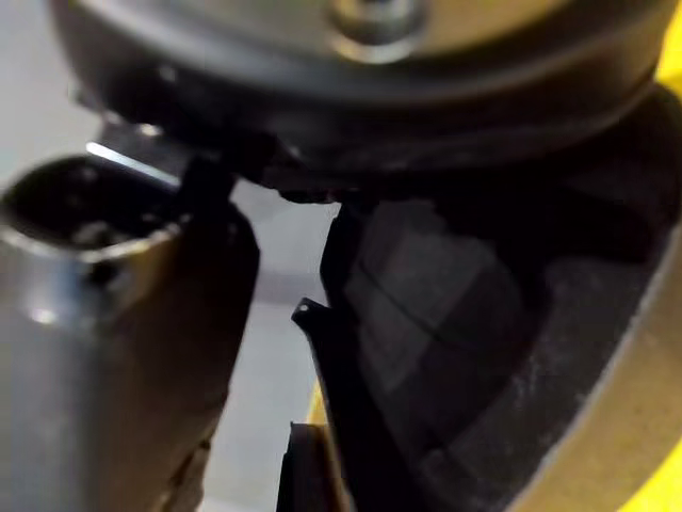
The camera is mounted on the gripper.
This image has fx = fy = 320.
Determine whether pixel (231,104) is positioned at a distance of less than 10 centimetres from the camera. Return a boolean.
true
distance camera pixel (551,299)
7.7 centimetres
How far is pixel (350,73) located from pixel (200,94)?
2.0 centimetres
